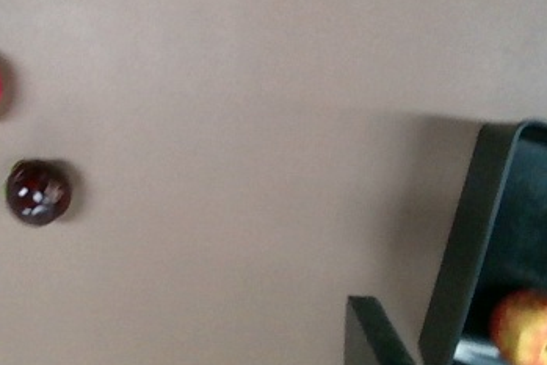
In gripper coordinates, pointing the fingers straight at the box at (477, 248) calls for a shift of 22.0 cm right and 8.0 cm down.
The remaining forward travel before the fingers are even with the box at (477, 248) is 29.4 cm.
